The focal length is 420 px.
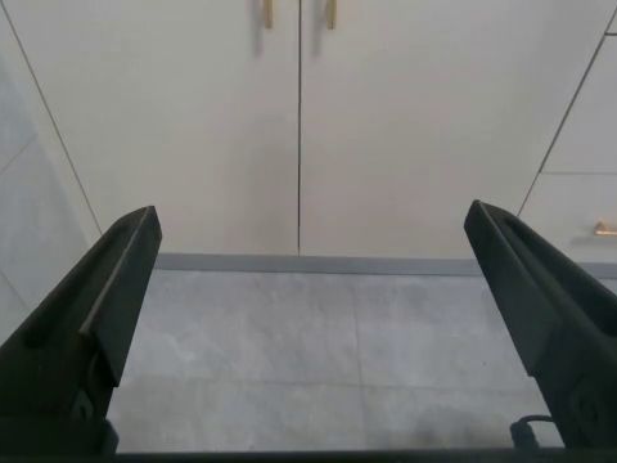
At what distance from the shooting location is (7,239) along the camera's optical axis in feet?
2.069

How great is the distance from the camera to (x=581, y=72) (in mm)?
628

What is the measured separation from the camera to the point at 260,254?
904 mm

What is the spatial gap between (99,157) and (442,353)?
772mm

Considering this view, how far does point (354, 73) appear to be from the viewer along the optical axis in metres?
0.626

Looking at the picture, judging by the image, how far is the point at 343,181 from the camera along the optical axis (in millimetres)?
768

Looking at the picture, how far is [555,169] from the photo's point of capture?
0.746 meters

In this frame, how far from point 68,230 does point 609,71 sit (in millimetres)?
973

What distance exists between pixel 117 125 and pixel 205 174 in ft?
0.554

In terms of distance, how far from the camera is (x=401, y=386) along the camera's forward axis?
0.810 metres

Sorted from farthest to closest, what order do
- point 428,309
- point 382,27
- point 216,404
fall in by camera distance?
1. point 428,309
2. point 216,404
3. point 382,27

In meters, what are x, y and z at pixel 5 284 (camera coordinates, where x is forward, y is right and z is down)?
(0.628, -0.484, 0.085)

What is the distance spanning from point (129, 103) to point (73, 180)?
0.225 metres

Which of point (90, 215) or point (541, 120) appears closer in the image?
point (541, 120)

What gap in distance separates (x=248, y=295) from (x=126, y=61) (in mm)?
565

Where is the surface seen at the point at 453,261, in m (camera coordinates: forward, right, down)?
(0.975, 0.331, 0.069)

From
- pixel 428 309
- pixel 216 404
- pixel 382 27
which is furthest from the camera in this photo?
pixel 428 309

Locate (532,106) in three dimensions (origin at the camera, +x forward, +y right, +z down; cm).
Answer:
(66.2, 34.7, -19.5)

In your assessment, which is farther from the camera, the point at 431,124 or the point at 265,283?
the point at 265,283

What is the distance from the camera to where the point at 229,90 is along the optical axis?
0.645 meters

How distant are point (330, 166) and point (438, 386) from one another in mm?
472

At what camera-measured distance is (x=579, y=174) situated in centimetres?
75.3

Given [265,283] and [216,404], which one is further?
[265,283]
